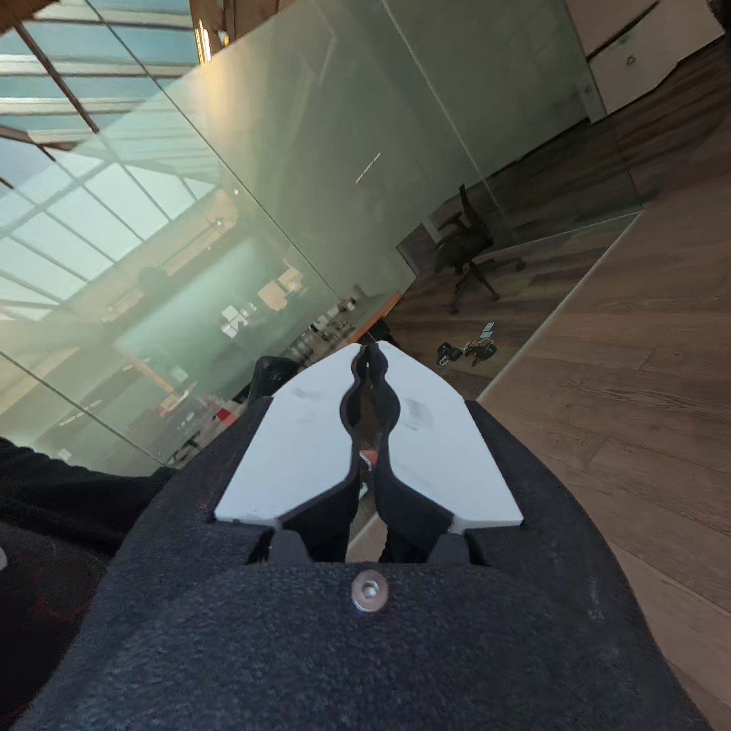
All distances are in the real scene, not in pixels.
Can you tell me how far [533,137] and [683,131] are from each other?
2.023m

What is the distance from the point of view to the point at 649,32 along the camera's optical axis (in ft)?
12.131

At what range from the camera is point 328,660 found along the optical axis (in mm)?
42

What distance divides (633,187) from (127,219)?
271.7 centimetres

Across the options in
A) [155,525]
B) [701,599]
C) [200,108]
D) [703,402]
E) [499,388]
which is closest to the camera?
[155,525]

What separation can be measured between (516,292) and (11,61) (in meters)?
4.658

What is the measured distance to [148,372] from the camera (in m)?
1.195

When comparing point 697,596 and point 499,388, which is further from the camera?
point 499,388

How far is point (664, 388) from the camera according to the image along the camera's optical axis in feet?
3.730

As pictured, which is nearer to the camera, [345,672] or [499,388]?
[345,672]

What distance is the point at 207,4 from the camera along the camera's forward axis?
3.515 m

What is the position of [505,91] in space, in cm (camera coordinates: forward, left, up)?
(157.3, -68.8, 134.5)

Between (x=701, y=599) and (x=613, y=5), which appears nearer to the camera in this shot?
(x=701, y=599)

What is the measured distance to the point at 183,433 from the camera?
126.1 centimetres

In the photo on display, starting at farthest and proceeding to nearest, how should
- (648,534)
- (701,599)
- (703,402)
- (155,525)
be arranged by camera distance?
(703,402), (648,534), (701,599), (155,525)

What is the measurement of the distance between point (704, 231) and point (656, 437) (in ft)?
4.169

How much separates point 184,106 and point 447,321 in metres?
2.222

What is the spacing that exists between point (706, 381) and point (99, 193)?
2.133 metres

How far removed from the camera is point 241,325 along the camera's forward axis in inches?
50.66

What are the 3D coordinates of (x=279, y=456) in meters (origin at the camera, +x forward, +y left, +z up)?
(0.077, 0.021, -0.022)

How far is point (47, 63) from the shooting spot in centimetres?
297.2

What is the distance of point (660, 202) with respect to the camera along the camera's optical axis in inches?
78.94

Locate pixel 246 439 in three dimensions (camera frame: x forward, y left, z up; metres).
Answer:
(0.081, 0.030, -0.019)
